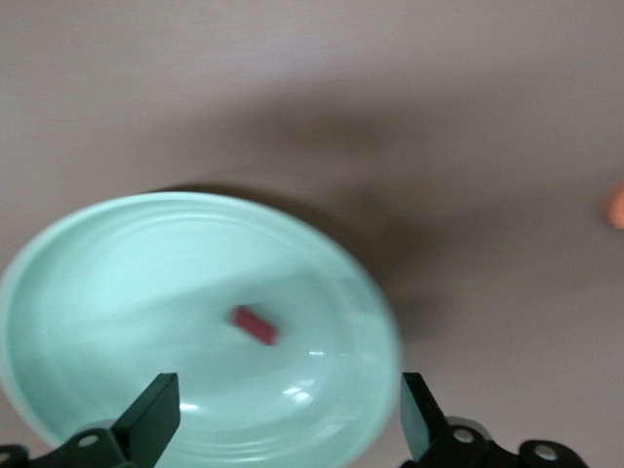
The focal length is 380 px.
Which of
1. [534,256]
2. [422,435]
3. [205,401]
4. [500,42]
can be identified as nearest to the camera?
[422,435]

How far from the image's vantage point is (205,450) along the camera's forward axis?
232 millimetres

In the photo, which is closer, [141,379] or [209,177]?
[209,177]

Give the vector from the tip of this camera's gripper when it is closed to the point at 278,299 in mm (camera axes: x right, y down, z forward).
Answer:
(-8, -31, 27)

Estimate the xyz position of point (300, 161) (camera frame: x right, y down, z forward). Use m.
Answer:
(-0.007, -0.035, 0.172)

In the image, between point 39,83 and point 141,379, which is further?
point 141,379

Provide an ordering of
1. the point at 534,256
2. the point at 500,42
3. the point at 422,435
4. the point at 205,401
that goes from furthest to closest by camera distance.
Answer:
the point at 205,401 → the point at 534,256 → the point at 500,42 → the point at 422,435

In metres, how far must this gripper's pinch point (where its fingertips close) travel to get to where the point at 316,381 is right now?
0.053

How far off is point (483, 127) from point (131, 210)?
6.18 inches

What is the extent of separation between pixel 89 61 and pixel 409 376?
0.181 m

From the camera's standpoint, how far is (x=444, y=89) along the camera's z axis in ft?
0.529

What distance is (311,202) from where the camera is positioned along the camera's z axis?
18.0cm

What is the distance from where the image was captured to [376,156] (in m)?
0.172

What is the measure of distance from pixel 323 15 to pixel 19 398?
23.2 centimetres

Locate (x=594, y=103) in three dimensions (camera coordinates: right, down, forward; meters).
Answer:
(0.122, -0.059, 0.164)

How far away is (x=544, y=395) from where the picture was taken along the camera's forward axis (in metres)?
0.230

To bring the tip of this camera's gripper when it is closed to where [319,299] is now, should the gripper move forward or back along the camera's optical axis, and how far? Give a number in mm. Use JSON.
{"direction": "forward", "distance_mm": 25}

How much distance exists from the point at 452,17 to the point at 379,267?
11.5cm

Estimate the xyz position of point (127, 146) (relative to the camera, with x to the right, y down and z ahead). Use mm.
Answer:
(-85, -41, 169)

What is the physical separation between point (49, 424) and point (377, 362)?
17.8cm

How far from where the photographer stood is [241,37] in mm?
153

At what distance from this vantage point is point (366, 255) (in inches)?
7.53

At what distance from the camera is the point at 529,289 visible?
0.659ft

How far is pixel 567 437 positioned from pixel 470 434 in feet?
0.663

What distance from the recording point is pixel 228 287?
189 mm

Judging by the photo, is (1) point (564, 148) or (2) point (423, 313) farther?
(2) point (423, 313)

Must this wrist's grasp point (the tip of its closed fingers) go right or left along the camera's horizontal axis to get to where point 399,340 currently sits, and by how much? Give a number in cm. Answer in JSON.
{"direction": "right", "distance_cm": 5.8}
